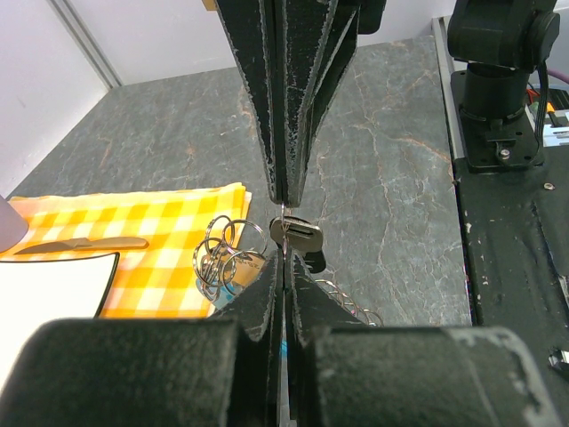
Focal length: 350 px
Input: the camera and the spot at pixel (282, 76) more than 6 cm apart?
Output: Yes
Input: Looking at this photo, what's the depth of the spot at pixel (442, 59)? A rough figure will do. Reply in plain English.
Output: It's roughly 53 cm from the lens.
Input: Which is farther from the spot the photo was taken from, the spot at pixel (32, 360) or the spot at pixel (507, 16)? Reply in plain English.
Output: The spot at pixel (507, 16).
